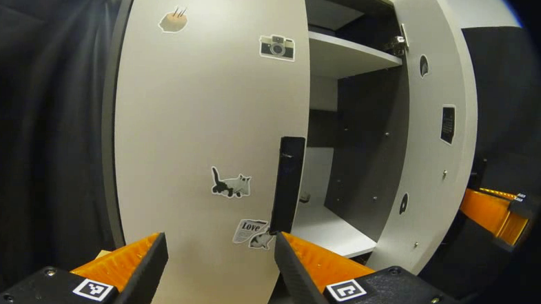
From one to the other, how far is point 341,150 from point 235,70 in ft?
1.507

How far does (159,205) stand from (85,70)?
0.718 m

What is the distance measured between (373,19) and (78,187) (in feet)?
3.597

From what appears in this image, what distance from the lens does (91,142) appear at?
0.615 m

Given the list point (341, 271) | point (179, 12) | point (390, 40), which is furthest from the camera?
point (390, 40)

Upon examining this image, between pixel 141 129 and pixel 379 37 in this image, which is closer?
pixel 141 129

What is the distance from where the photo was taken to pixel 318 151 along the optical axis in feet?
2.124

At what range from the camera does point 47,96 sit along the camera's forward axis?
1.271ft

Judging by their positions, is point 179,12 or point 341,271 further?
point 179,12

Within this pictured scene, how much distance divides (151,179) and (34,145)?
0.538m

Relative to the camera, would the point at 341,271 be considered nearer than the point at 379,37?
Yes

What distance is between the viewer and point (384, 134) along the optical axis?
454mm

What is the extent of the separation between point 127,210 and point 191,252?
0.114 m

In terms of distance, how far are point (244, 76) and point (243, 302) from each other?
0.440m

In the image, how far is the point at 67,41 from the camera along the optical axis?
16.20 inches

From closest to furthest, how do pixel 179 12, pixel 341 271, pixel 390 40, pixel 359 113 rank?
pixel 341 271, pixel 179 12, pixel 390 40, pixel 359 113

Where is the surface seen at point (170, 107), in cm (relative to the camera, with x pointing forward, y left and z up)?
(23.3, 11.5, 5.9)

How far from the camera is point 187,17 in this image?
219 millimetres

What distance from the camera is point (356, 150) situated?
0.557m

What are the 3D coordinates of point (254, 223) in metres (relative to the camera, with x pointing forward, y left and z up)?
(0.293, 0.018, -0.112)

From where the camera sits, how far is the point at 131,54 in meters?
0.204

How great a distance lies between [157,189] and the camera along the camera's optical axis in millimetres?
244

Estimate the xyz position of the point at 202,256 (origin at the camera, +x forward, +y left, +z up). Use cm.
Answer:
(28.0, 9.1, -17.7)
